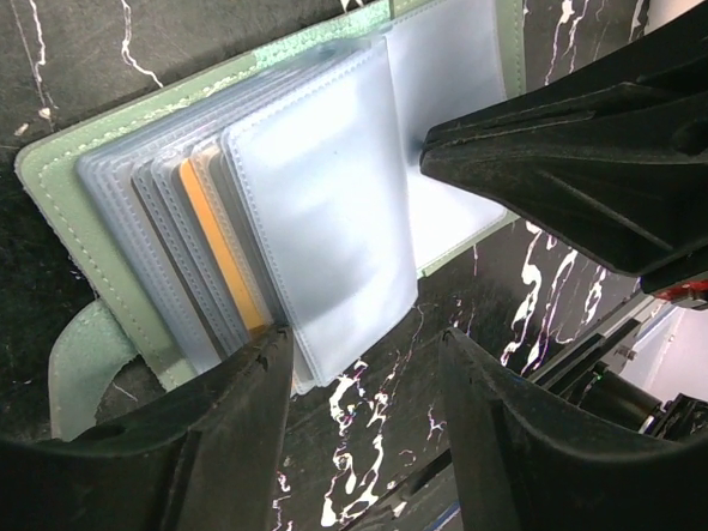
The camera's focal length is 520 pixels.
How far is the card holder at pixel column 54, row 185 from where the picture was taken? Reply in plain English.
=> The card holder at pixel column 54, row 185 has a depth from the camera of 108 millimeters.
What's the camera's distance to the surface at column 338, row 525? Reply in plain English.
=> The distance between the lens and the surface at column 338, row 525 is 273 millimeters.
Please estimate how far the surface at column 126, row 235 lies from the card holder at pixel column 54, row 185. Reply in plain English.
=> The 3D distance between the surface at column 126, row 235 and the card holder at pixel column 54, row 185 comes to 17 millimeters.
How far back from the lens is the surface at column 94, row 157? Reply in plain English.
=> The distance from the camera to the surface at column 94, row 157 is 107 millimeters.
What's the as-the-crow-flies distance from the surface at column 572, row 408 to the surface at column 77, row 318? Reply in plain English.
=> The Euclidean distance from the surface at column 572, row 408 to the surface at column 77, row 318 measures 112 millimeters.
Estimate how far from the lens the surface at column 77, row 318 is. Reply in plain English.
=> The surface at column 77, row 318 has a depth from the camera of 127 millimeters.
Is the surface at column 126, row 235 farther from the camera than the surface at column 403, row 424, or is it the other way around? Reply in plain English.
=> Measured from the camera, the farther of the surface at column 126, row 235 and the surface at column 403, row 424 is the surface at column 403, row 424.
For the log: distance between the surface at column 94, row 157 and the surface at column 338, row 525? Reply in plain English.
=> Straight-line distance, the surface at column 94, row 157 to the surface at column 338, row 525: 235 millimeters.
